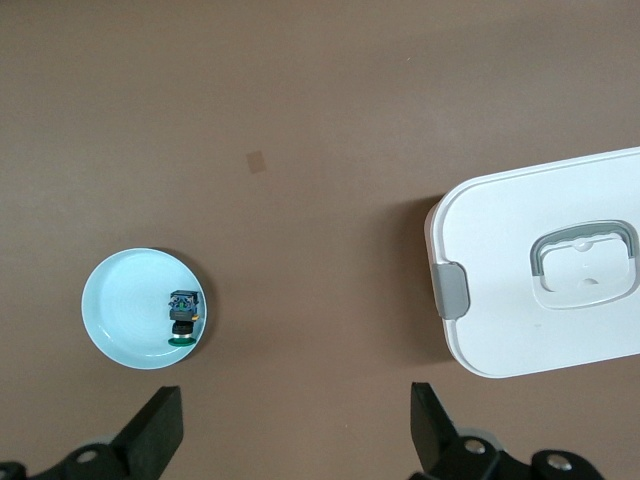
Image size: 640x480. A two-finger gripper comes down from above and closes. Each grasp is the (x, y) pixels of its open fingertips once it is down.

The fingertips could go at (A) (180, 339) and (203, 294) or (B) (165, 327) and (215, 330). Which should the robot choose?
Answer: B

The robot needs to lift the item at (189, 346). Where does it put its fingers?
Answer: [[165, 317], [217, 317]]

